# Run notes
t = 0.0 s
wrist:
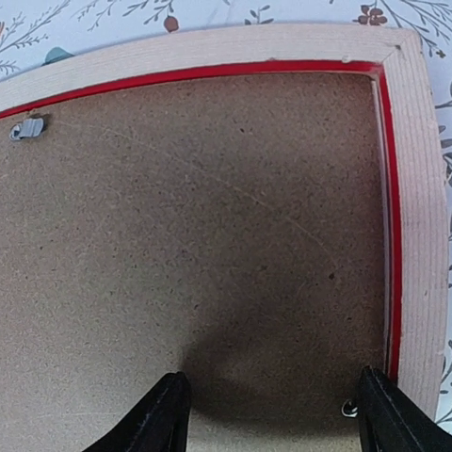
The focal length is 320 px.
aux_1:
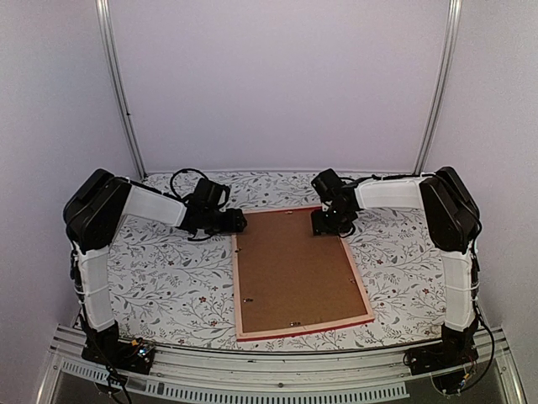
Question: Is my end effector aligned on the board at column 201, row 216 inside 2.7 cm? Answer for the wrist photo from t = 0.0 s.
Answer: nope

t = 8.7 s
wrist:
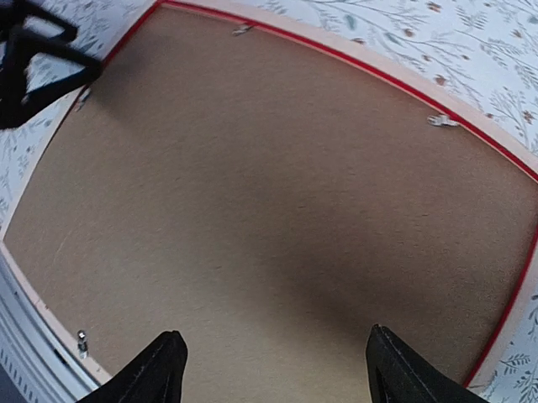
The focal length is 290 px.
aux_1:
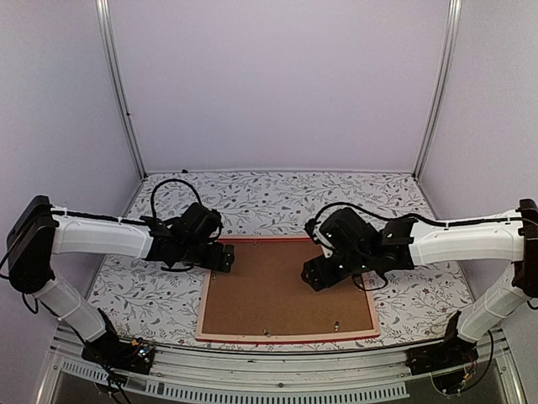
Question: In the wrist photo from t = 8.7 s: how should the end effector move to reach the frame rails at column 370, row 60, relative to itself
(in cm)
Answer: 7.3 cm right, 10.1 cm up, 15.1 cm forward

